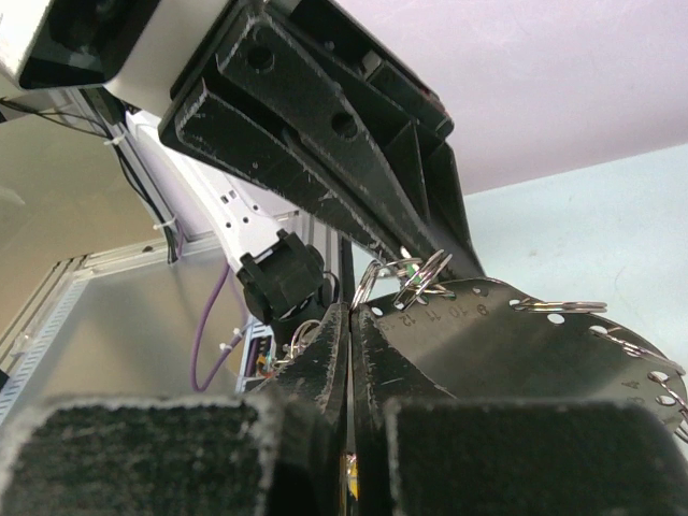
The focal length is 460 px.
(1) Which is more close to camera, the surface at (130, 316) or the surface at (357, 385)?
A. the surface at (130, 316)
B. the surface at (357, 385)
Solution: B
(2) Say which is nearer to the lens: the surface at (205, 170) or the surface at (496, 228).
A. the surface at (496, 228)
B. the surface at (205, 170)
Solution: B
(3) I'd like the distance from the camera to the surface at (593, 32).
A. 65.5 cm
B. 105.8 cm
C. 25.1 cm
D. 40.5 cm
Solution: A
